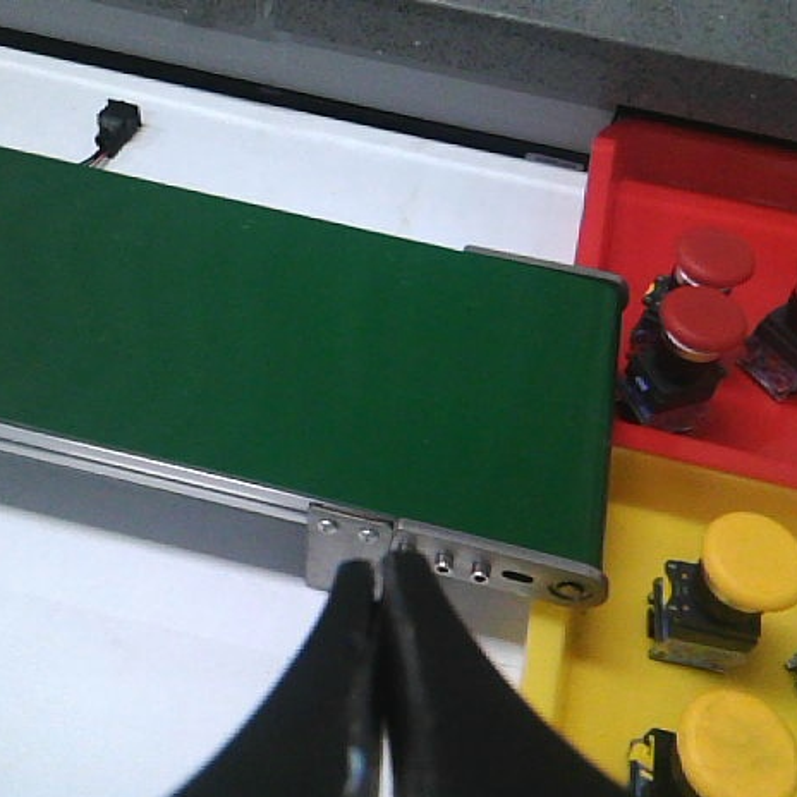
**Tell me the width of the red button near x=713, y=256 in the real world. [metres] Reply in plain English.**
Edge to edge, the red button near x=713, y=256 spans 0.034m.

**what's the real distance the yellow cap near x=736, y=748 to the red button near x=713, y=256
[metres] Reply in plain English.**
The Euclidean distance from the yellow cap near x=736, y=748 to the red button near x=713, y=256 measures 0.224m.

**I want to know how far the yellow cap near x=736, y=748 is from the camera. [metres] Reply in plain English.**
The yellow cap near x=736, y=748 is at a depth of 0.262m.

